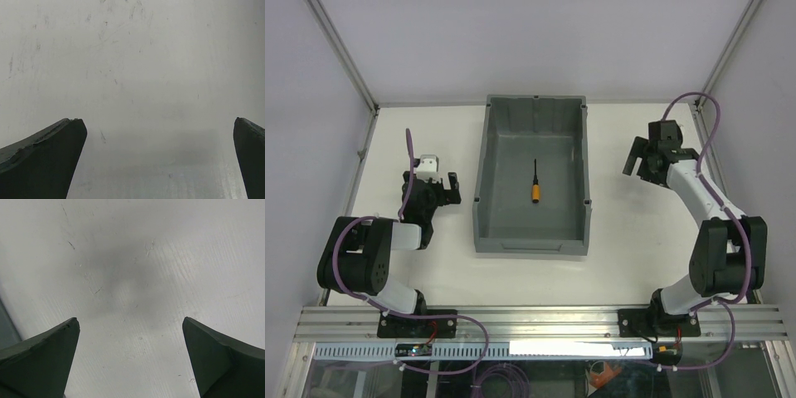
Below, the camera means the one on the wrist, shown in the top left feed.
The white tabletop @ x=77, y=33 lies at roughly 22.8 centimetres from the camera.
Relative to the camera, point x=82, y=85 sits at a depth of 21.4 centimetres.
Of point x=24, y=197 and point x=189, y=83, the one nearer the lens is point x=24, y=197.
Point x=13, y=131 lies at roughly 21.0 centimetres from the camera.
The estimated distance from point x=13, y=131 to the white tabletop @ x=77, y=33 is 9.2 centimetres.
Point x=176, y=5 appears at a camera distance of 22.7 centimetres.
Point x=127, y=139 has a depth from the camera of 19.9 centimetres.
Looking through the camera, point x=186, y=84 is about 20.6 centimetres away.
